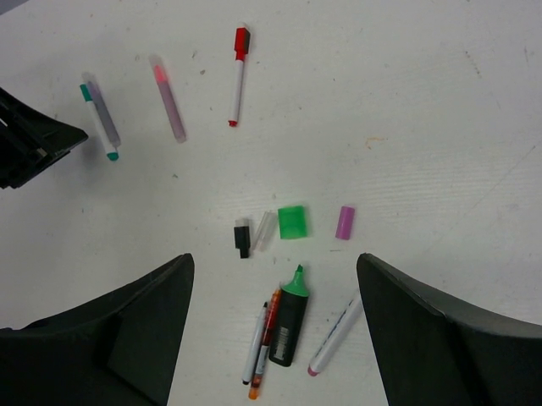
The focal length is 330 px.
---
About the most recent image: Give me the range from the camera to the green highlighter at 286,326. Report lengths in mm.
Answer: ~318 mm
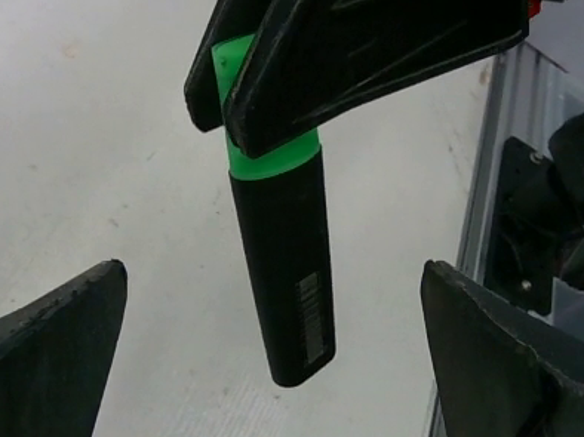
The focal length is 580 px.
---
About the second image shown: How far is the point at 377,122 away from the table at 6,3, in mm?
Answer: ~336 mm
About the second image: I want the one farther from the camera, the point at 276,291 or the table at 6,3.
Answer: The table at 6,3
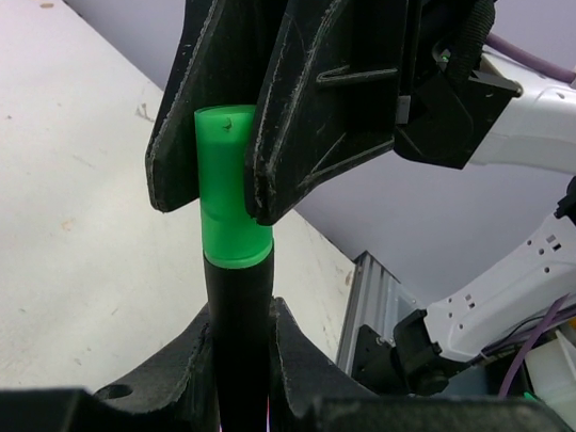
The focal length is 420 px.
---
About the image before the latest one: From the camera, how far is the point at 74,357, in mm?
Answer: ~116 mm
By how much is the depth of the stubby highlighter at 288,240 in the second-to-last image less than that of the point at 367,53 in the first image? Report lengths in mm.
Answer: 160 mm
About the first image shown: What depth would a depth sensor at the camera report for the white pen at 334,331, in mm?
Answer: ~309 mm
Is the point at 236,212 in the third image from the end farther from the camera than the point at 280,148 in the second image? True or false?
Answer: True
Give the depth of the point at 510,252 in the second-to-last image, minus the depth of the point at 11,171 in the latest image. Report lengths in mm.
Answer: 114 mm
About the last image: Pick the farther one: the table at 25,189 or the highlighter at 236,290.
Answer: The table
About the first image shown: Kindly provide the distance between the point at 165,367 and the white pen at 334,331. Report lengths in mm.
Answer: ~227 mm
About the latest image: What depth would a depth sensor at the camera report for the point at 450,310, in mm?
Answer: ~473 mm
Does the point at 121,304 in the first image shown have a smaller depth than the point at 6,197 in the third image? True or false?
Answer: True
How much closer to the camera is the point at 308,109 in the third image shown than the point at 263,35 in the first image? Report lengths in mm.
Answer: 265 mm
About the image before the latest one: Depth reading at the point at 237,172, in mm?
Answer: ~144 mm
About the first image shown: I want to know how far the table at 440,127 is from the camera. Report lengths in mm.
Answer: ~289 mm
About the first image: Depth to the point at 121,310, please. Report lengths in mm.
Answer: ~84 mm
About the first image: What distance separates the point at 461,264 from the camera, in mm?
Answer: ~277 mm
